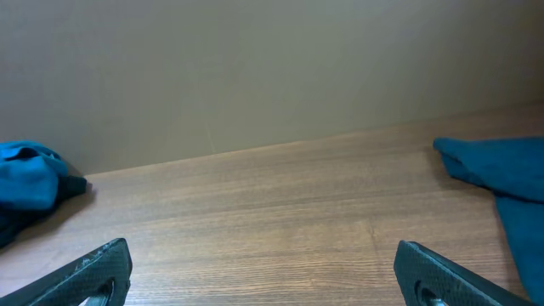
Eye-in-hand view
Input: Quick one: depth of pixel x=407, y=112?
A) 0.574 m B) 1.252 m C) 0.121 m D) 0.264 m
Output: A) 0.574 m
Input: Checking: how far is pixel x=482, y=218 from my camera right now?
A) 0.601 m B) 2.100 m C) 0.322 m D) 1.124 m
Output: C) 0.322 m
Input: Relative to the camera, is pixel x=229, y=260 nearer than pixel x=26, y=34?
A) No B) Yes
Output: B) Yes
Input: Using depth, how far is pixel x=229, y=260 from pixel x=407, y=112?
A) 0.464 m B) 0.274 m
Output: A) 0.464 m
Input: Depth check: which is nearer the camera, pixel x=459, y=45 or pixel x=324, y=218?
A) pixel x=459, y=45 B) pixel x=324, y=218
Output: B) pixel x=324, y=218
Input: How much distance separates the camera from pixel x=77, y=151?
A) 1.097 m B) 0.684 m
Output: B) 0.684 m
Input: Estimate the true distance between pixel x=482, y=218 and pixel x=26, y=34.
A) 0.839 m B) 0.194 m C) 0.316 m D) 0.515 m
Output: A) 0.839 m
